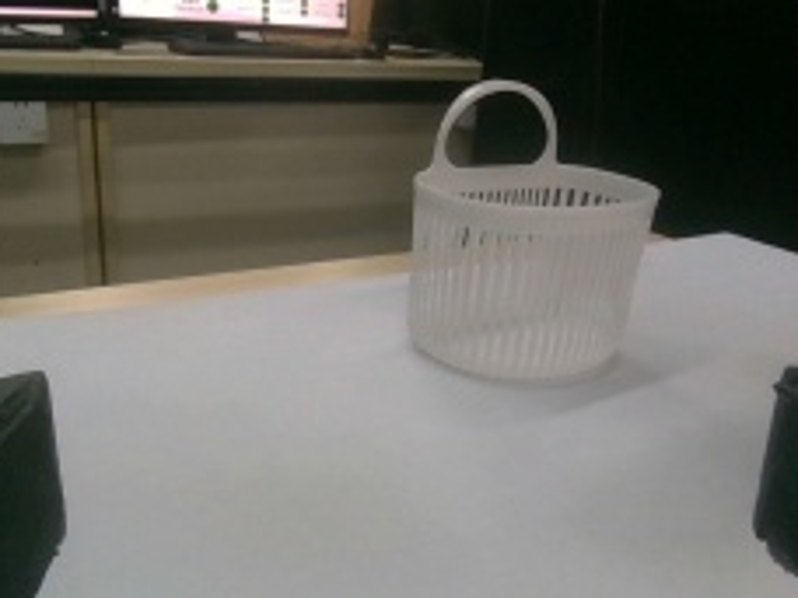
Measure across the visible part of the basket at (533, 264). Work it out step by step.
Actual size ≈ 11.9 cm
Edges: (414, 208), (638, 264)
Size in the image = √((638 − 414)² + (264 − 208)²) = 231 px
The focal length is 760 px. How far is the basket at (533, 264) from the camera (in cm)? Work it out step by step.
Distance from the camera = focal length × actual size / size in the image = 760 × 11.9 / 231 = 39.2 cm
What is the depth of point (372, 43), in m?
1.901
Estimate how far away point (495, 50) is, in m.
1.506
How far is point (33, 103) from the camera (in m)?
1.347
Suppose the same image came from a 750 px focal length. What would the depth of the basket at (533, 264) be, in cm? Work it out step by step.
Distance from the camera = focal length × actual size / size in the image = 750 × 11.9 / 231 = 38.6 cm
